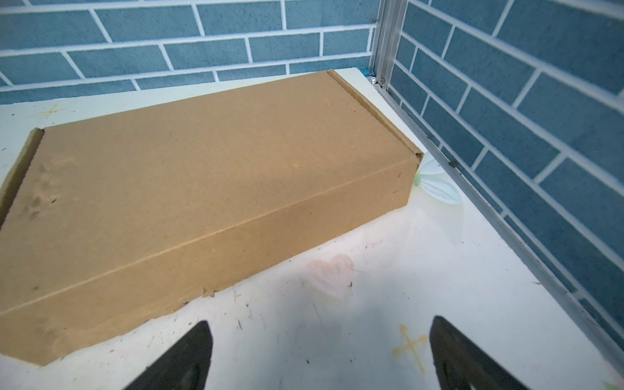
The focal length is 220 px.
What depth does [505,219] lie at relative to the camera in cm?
26.5

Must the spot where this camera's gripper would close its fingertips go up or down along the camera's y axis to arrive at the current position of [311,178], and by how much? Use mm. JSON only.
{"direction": "up", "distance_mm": 67}

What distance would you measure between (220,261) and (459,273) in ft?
0.586

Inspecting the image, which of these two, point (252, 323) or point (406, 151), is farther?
point (406, 151)

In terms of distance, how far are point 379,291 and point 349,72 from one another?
0.357m

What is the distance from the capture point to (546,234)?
0.734 ft

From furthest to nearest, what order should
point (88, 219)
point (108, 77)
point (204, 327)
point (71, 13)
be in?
point (108, 77) > point (71, 13) > point (88, 219) > point (204, 327)

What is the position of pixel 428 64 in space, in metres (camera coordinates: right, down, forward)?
(0.168, -0.199, 0.334)

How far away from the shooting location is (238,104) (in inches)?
8.42

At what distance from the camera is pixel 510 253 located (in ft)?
0.612

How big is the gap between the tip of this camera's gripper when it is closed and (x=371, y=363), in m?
0.071

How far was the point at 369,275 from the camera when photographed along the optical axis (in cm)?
17.2

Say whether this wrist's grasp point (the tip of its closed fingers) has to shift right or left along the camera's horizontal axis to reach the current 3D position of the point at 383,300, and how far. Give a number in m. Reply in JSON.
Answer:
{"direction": "right", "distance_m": 0.049}

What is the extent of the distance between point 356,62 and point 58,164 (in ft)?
1.453

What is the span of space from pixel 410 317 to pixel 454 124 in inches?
10.61

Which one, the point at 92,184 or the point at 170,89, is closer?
the point at 92,184

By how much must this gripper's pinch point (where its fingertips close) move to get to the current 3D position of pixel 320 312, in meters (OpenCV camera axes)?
(0.003, 0.021, 0.061)

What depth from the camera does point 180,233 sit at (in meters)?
0.129

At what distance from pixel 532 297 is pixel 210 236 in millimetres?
232

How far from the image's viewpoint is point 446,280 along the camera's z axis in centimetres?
17.1

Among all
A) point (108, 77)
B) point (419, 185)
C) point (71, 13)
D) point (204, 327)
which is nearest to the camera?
point (204, 327)

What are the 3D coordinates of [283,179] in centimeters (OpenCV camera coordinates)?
(-2.4, -1.6, 15.5)

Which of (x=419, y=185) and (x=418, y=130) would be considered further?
(x=418, y=130)

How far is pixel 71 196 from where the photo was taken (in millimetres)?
144

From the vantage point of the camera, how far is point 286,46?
0.378m

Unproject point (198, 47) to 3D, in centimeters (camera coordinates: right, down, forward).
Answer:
(-18.8, -23.1, 34.6)

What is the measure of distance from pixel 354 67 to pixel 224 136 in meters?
0.317
